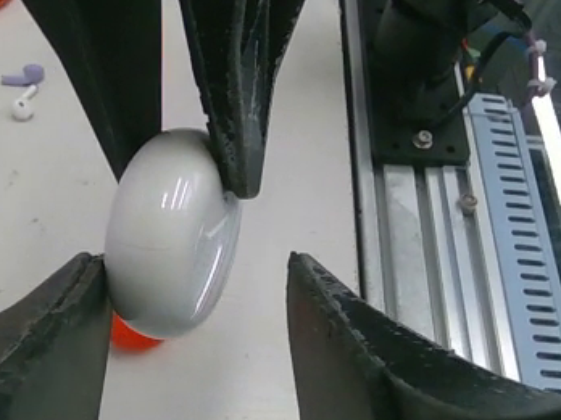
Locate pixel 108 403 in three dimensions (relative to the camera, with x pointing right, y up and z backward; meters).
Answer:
(-0.098, -0.110, -0.353)

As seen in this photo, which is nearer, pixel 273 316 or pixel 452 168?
pixel 273 316

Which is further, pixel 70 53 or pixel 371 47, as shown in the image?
pixel 371 47

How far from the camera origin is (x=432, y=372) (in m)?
0.084

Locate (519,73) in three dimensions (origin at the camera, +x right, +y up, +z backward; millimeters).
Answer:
(191, 111, -535)

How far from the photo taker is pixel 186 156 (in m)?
0.132

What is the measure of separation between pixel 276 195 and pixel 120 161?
302mm

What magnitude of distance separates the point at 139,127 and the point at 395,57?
1.203 feet

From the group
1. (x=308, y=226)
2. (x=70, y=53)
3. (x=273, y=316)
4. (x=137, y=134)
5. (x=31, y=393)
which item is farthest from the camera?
(x=308, y=226)

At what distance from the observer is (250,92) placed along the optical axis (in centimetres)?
13.3

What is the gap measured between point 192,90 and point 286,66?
7.8 centimetres

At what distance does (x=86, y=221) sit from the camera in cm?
40.9

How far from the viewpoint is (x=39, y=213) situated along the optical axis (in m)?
0.408

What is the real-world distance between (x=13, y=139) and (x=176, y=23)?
0.549ft

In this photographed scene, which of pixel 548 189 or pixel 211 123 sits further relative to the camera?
pixel 548 189

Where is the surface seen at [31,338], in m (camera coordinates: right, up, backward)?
(-0.037, -0.019, -0.089)

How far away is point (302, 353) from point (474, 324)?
0.311 meters

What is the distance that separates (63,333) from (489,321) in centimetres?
36.0

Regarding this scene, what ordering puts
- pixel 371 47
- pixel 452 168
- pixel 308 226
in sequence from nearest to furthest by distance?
pixel 308 226, pixel 452 168, pixel 371 47

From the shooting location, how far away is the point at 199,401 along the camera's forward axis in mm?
362

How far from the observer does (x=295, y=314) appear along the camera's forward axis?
0.137m

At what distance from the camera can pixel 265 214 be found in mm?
431

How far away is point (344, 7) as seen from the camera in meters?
0.546
